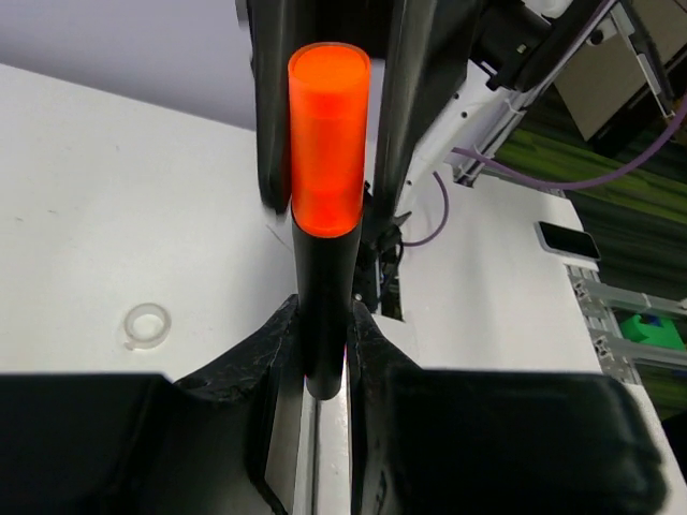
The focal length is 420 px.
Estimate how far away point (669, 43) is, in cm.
263.0
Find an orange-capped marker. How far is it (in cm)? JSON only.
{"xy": [327, 72], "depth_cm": 7.5}
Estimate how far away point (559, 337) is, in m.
0.740
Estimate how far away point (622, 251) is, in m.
2.449
